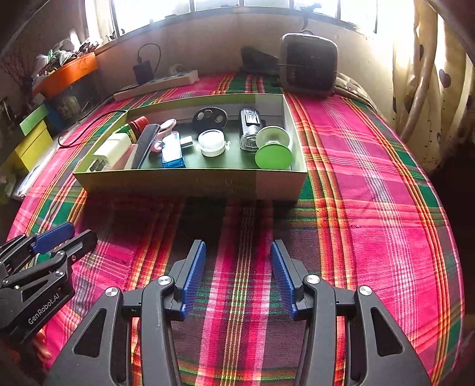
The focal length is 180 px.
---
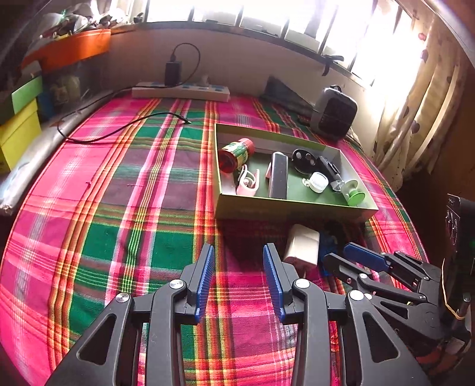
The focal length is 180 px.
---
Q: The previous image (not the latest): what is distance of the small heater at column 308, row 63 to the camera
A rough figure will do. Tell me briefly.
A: Looks like 254 mm.
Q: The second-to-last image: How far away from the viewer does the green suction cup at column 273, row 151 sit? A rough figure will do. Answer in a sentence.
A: It's 150 mm away.
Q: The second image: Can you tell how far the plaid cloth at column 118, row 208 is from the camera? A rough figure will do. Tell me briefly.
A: About 166 mm from the camera.
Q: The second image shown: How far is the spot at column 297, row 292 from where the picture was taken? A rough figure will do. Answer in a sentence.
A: Its depth is about 73 mm.
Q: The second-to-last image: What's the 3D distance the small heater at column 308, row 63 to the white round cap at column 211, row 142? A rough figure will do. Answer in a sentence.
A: The distance is about 266 mm.
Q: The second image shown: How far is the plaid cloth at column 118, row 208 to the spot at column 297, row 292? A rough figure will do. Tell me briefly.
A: Approximately 182 mm.
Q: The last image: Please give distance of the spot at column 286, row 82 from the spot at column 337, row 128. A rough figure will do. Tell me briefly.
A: About 230 mm, straight-line.
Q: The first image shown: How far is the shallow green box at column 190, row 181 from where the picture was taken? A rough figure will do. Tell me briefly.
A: 142 mm.
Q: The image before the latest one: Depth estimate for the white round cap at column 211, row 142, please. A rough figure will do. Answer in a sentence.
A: It's about 180 mm away.
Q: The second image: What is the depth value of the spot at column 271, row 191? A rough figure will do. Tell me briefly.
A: Roughly 205 mm from the viewpoint.
